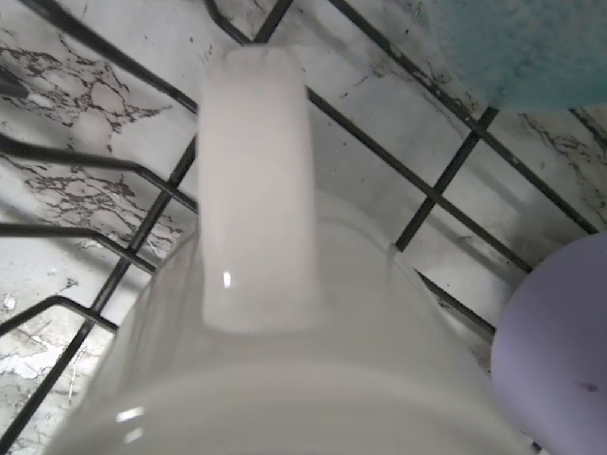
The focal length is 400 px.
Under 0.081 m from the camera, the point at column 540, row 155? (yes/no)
No
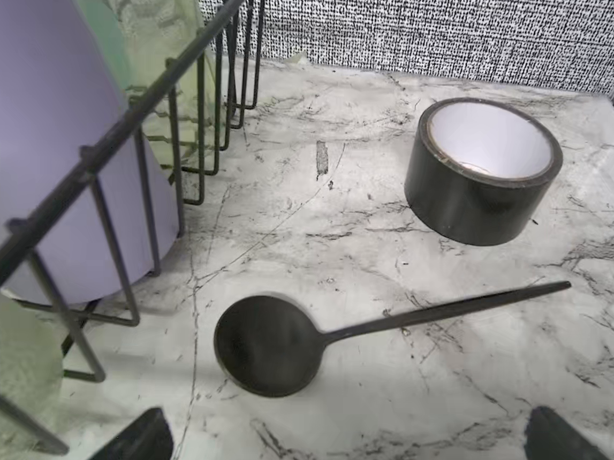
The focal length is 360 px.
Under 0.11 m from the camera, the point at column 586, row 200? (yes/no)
No
